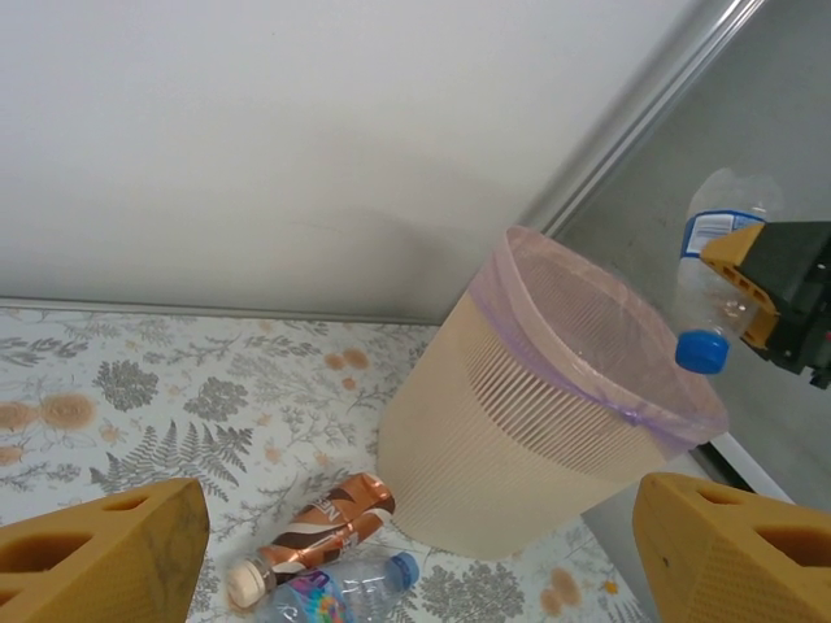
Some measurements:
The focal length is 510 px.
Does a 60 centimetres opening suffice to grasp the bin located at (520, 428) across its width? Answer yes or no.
yes
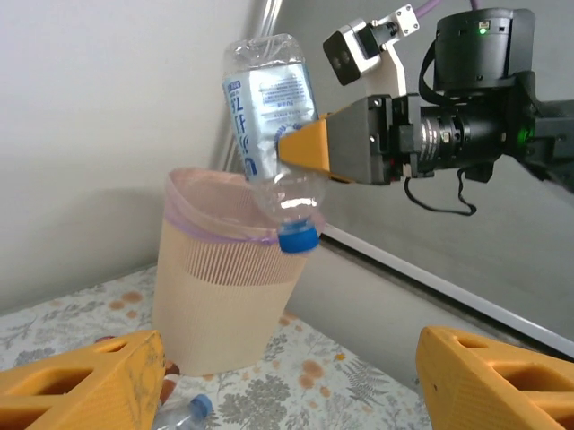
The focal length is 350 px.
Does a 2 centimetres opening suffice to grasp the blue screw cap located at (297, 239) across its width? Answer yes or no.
no
